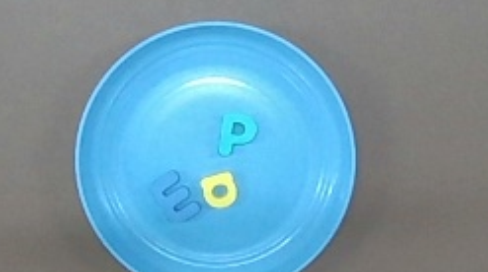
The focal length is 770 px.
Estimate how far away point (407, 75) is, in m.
0.554
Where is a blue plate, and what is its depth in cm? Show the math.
Location: (218, 140)
Endpoints: (76, 159), (354, 159)
Size in pixels = 354 − 76 = 278 px
Actual size ≈ 19.6 cm
Distance = focal length × actual size ÷ size in pixels = 770 × 19.6 ÷ 278 = 54.3 cm
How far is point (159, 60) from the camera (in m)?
0.540
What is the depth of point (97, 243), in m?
0.573
